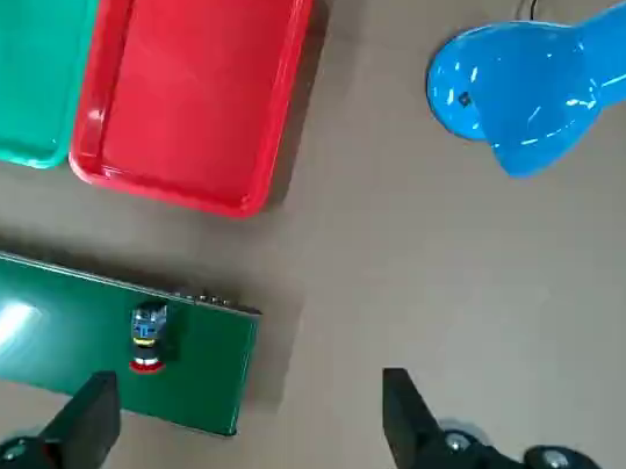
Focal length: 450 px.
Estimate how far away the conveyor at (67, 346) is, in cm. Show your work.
Physical span ≈ 15.5 cm
Opposite edges: (58, 391), (84, 272)
Apparent span = sqrt((84 - 58)^2 + (391 - 272)^2) = 122 px
Depth = focal length * physical span / apparent span = 450 * 15.5 / 122 = 57.2 cm
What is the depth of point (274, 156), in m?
0.564
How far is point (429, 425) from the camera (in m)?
0.106
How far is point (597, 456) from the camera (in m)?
0.592
